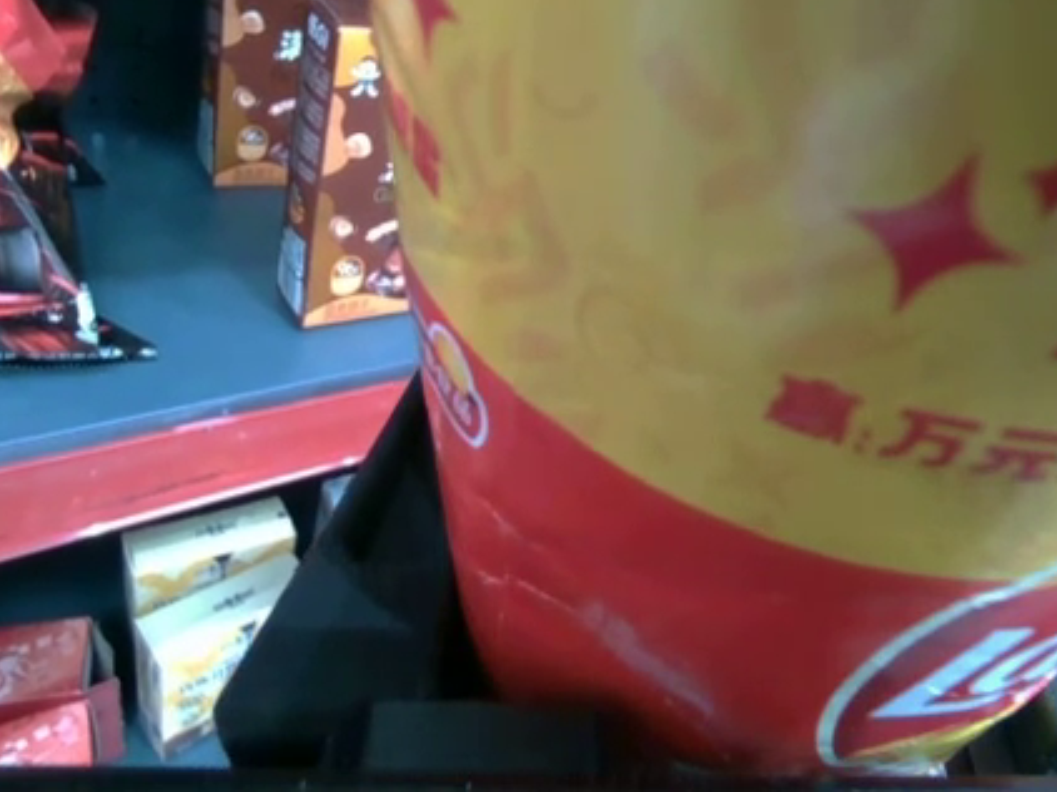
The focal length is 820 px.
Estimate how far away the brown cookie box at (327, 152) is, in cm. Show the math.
Real size ≈ 18.0 cm
Edge pixels: (312, 4), (345, 318)
Size in the image = √((345 - 312)² + (318 - 4)²) = 316 px
Distance from the camera = focal length × real size / size in the image = 820 × 18.0 / 316 = 46.7 cm
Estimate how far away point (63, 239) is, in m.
0.38
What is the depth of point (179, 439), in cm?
41.3
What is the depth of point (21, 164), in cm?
35.9
